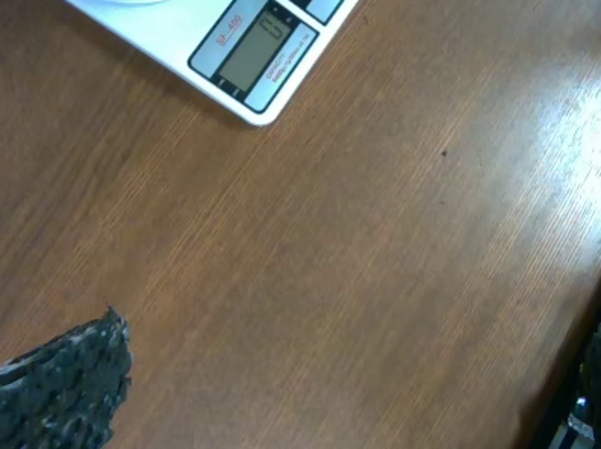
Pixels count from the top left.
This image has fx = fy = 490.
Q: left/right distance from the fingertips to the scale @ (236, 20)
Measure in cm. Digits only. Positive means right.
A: -8.0
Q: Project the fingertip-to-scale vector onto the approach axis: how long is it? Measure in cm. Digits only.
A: 25.0
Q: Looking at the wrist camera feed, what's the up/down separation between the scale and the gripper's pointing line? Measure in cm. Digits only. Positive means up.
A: 2.5
